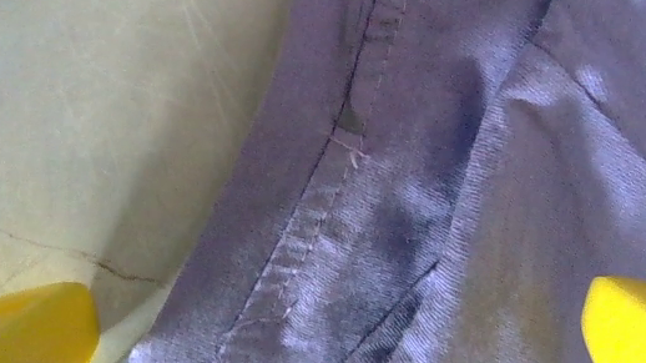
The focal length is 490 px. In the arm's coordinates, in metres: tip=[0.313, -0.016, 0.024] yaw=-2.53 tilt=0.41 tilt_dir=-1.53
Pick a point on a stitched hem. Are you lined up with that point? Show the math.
Stitched hem: pixel (316, 231)
Spot straight below the gripper: (330, 291)
Error right in the picture ≈ -0.002 m
Error up in the picture ≈ 0.013 m
Picture right, in the arm's axes = (cos(yaw), sin(yaw)) = (cos(-2.53), sin(-2.53)) = (-0.819, -0.574)
Picture up, in the arm's axes = (-sin(yaw), cos(yaw)) = (0.574, -0.819)
Move = error right × picture right + error up × picture up = -0.002 × (-0.819, -0.574) + 0.013 × (0.574, -0.819) = (0.009, -0.009) m
Goal = tip + move = (0.313, -0.016) + (0.009, -0.009) = (0.322, -0.025) m
Length of the move = √(0.009² + (-0.009)²) = 0.013 m
Lined up (within 0.02 m)? 0.013 < 0.02, so yes
